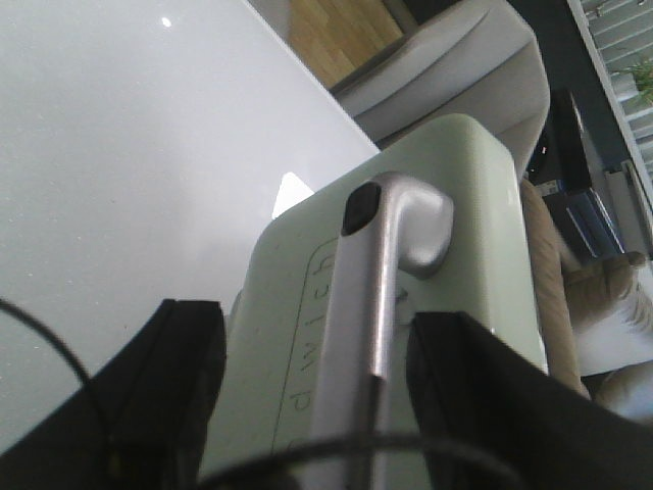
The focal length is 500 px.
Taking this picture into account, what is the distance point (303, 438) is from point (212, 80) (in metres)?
0.37

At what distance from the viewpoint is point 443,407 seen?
87mm

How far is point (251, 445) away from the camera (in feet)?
0.61

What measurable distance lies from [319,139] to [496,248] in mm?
415

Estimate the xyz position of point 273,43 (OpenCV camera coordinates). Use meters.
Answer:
(-0.059, -0.199, 0.560)

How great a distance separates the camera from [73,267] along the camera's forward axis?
306 mm

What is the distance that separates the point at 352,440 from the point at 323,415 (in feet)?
0.10

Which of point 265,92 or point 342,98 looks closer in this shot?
point 265,92

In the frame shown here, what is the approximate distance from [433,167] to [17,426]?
244 mm

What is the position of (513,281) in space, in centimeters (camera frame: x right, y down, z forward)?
(6.7, 2.1, 18.2)

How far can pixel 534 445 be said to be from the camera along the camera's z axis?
0.242 feet

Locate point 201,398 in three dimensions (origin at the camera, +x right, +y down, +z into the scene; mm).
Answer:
(-22, 31, 90)

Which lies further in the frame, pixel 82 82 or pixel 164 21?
pixel 164 21

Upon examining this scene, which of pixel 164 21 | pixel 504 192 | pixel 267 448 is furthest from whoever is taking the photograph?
pixel 164 21

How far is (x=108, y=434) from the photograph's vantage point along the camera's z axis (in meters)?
0.07

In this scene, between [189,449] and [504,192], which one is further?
[504,192]

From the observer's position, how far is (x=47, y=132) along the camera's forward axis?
12.54 inches

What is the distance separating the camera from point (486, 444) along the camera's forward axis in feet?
0.27

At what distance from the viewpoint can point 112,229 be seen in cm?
33.5

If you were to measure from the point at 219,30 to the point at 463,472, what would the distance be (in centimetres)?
48.4

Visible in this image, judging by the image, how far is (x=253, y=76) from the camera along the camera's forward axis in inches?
20.09

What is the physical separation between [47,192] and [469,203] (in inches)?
9.98

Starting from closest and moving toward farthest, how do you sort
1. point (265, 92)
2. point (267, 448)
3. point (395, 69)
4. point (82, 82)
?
point (267, 448)
point (82, 82)
point (265, 92)
point (395, 69)
